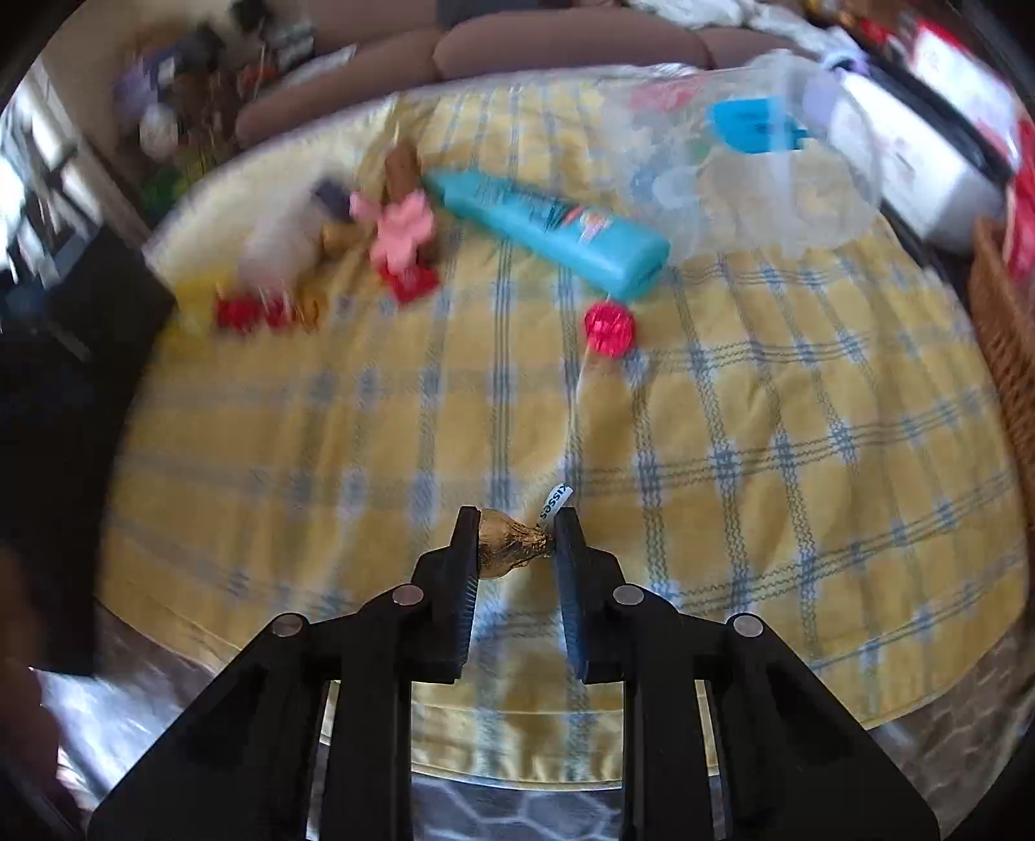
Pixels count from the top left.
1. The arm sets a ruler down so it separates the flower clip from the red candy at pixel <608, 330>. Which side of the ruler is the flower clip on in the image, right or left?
left
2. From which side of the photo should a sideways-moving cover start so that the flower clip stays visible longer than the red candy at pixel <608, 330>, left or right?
right
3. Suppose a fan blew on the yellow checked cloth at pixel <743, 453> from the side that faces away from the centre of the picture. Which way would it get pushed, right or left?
left
